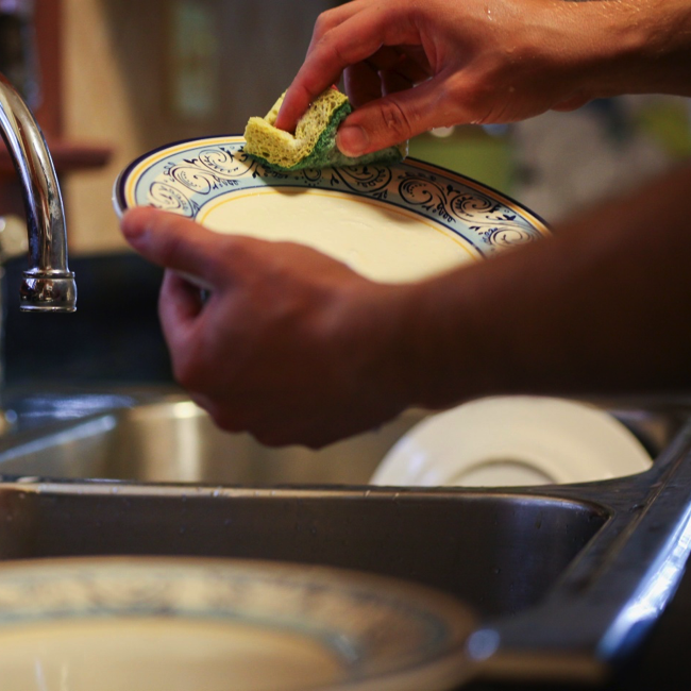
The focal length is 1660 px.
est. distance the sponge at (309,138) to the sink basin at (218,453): 501 mm
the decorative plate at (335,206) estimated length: 248 mm
